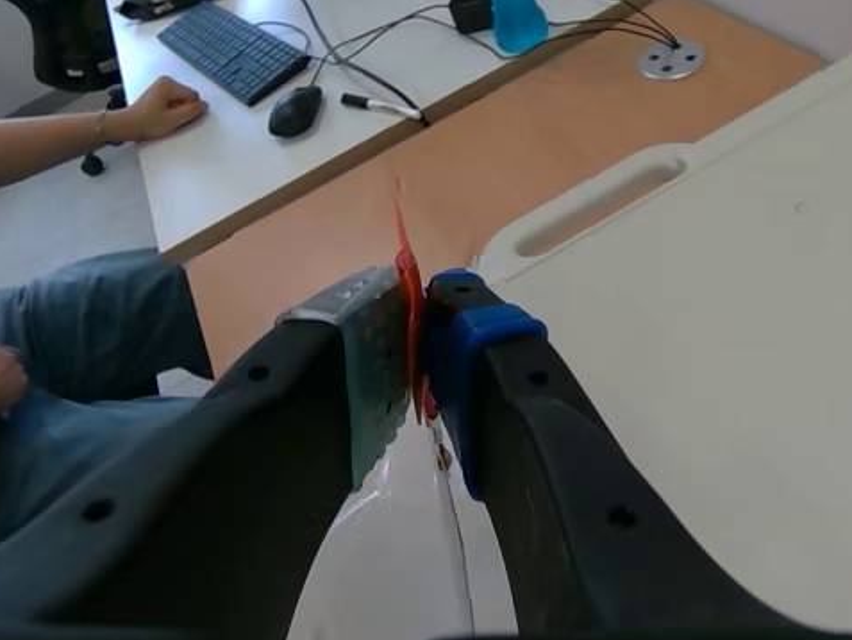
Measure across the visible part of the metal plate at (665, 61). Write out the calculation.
Actual size ≈ 7.2 cm
Opposite edges: (640, 59), (704, 59)
Apparent size = 704 − 640 = 64 px
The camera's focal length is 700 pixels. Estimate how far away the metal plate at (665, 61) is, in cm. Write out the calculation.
Depth = focal length × actual size / apparent size = 700 × 7.2 / 64 = 78.8 cm
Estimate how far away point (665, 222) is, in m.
0.344
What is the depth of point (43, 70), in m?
2.130
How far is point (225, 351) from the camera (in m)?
0.686
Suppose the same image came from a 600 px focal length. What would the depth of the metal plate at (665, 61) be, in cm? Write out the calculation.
Depth = focal length × actual size / apparent size = 600 × 7.2 / 64 = 67.5 cm
